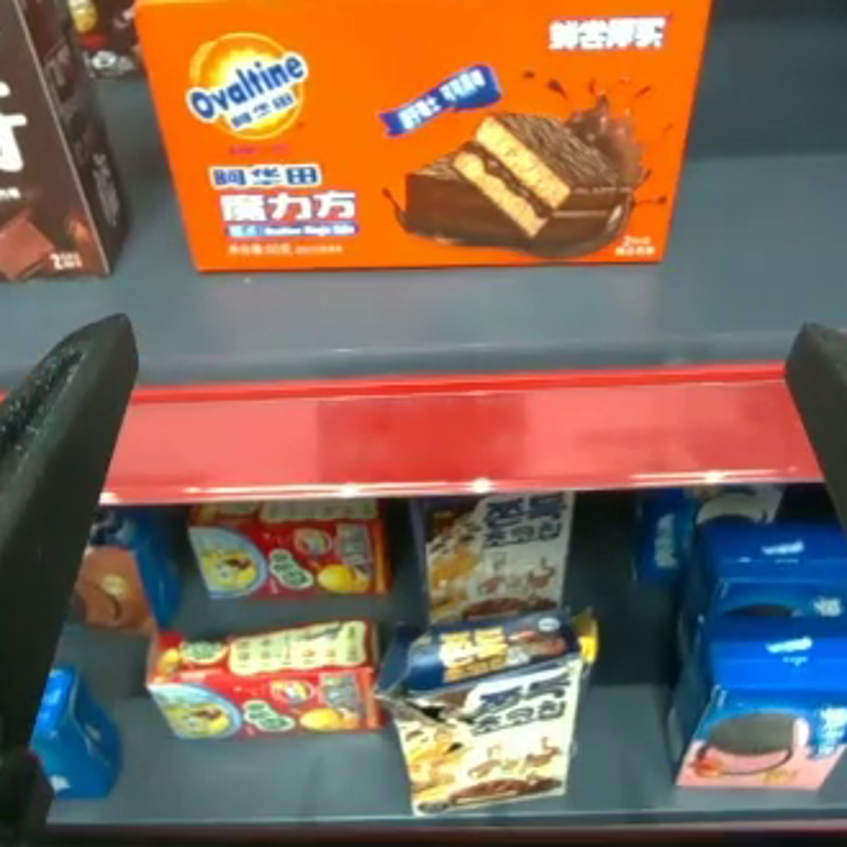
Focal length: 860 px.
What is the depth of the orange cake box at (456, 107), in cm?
27.4
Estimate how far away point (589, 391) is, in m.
0.278
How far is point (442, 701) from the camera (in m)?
0.469
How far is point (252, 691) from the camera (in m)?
0.568
